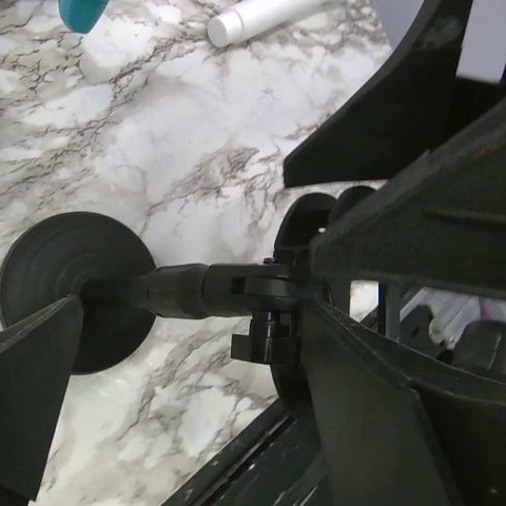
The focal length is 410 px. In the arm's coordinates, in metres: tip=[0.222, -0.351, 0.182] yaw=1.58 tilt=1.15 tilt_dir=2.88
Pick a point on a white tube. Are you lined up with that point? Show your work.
White tube: at (246, 20)
Spot straight below the gripper: (78, 326)
Error right in the picture ~ 0.126 m
Error up in the picture ~ 0.280 m
Picture right, in the arm's axes = (cos(yaw), sin(yaw)) = (cos(1.58), sin(1.58)) = (-0.009, 1.000)
Picture up, in the arm's axes = (-sin(yaw), cos(yaw)) = (-1.000, -0.009)
Move = error right * picture right + error up * picture up = 0.126 * (-0.009, 1.000) + 0.280 * (-1.000, -0.009) = (-0.281, 0.123) m
New position = tip + move = (0.222, -0.351) + (-0.281, 0.123) = (-0.059, -0.228) m
Distance to move = sqrt((-0.281)**2 + 0.123**2) = 0.307 m
Lined up (within 0.02 m)? 0.307 >= 0.02, so no
